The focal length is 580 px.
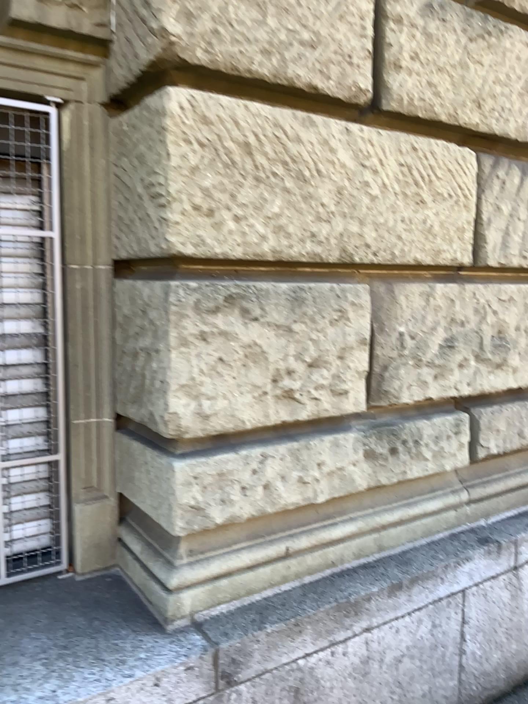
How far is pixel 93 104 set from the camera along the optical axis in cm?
182

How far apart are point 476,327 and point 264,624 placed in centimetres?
139

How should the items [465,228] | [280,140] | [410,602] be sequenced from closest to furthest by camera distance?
[280,140] < [410,602] < [465,228]

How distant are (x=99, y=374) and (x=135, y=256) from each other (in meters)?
0.45

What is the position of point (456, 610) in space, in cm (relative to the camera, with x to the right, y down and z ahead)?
(75, 103, 226)

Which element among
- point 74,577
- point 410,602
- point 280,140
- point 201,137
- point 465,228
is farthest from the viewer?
point 465,228

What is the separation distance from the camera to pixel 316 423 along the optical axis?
195 cm

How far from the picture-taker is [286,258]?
187 centimetres

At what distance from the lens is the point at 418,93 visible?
2059mm

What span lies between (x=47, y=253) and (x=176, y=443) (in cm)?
73

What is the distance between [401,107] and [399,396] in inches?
40.4

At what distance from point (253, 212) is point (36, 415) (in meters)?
1.01

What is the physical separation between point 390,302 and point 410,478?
0.70m

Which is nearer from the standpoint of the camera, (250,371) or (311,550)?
(250,371)

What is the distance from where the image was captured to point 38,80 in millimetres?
1747

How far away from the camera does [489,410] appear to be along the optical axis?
8.05 feet

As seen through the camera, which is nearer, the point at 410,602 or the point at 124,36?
the point at 124,36

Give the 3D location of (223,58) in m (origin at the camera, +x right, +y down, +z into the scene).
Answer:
(-0.11, -0.80, 1.63)

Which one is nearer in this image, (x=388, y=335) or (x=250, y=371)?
(x=250, y=371)

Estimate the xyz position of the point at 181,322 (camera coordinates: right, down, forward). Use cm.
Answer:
(-22, -6, 158)

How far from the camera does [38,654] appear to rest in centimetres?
149

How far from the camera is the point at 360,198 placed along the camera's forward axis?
194cm

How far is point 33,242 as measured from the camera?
1.84 metres
